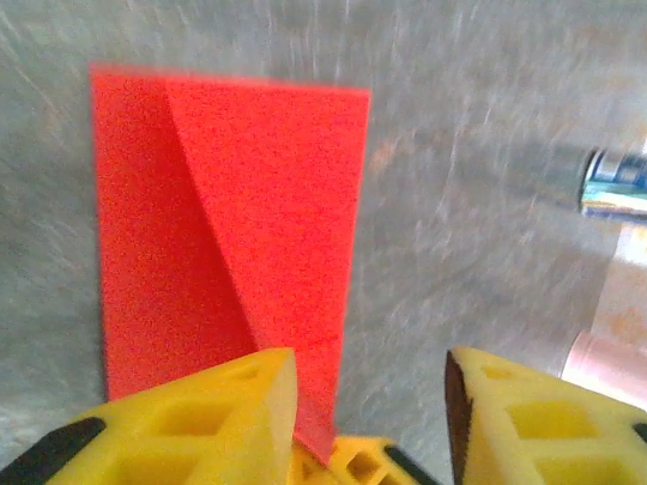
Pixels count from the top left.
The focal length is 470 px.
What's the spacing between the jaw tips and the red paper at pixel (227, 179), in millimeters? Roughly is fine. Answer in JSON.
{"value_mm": 80}

